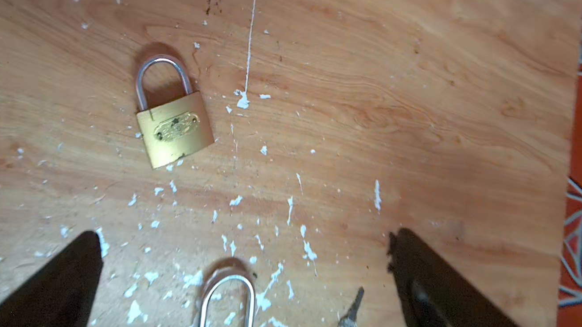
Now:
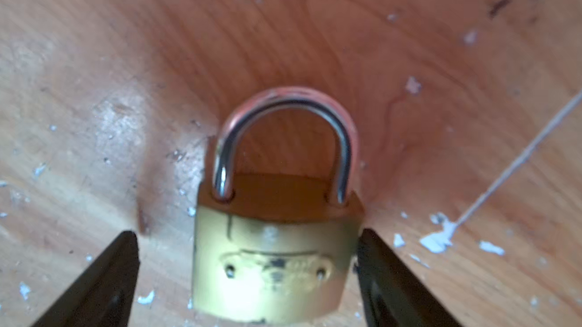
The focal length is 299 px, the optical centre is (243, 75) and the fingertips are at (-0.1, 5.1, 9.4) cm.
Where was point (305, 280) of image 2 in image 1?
[190, 126]
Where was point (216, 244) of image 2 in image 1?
[149, 127]
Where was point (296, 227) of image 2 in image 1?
[176, 101]
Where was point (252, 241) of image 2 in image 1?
[162, 115]
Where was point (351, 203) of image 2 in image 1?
[195, 90]
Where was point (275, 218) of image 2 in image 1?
[164, 103]
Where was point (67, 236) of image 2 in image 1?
[81, 179]
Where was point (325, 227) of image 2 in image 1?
[184, 99]
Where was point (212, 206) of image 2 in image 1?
[141, 111]
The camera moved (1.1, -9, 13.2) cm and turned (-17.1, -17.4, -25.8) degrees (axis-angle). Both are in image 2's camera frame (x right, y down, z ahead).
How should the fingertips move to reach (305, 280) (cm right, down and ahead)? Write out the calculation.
In image 1: (190, 126)
Lens distortion: small
Without the rotation = (190, 126) rotated by (17.1, 17.4, 25.8) degrees = (282, 31)
Disparity in y = 31 - 280 = -249 px
Pixels from centre = 31 - 75 = -44 px
Depth = (focal length × move down - pixels from centre × move ahead) / disparity = (299 × (-9) - (-44) × 13.2) / (-249) = (-2691 - (-580.8)) / (-249) = -2110.2 / (-249) = 8.5 cm
Right of the camera ≈ 1.7 cm
Down from the camera ≈ 5.4 cm
Offset = (right, down, depth) - fingertips = (1.7, 5.4, 8.5) - (-0.1, 5.1, 9.4) = (1.8, 0.3, -0.9) cm
If I closed now, would that point be between the fingertips? yes
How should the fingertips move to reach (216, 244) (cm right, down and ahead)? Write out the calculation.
In image 1: (149, 127)
Lens distortion: small
Without the rotation = (149, 127) rotated by (17.1, 17.4, 25.8) degrees = (247, 15)
Disparity in y = 15 - 244 = -229 px
Pixels from centre = 15 - 75 = -60 px
Depth = (focal length × move down - pixels from centre × move ahead) / disparity = (299 × (-9) - (-60) × 13.2) / (-229) = (-2691 - (-792)) / (-229) = -1899 / (-229) = 8.3 cm
Right of the camera ≈ -0.8 cm
Down from the camera ≈ 4.4 cm
Offset = (right, down, depth) - fingertips = (-0.8, 4.4, 8.3) - (-0.1, 5.1, 9.4) = (-0.7, -0.7, -1.1) cm
If I closed now, would that point be between the fingertips? maybe
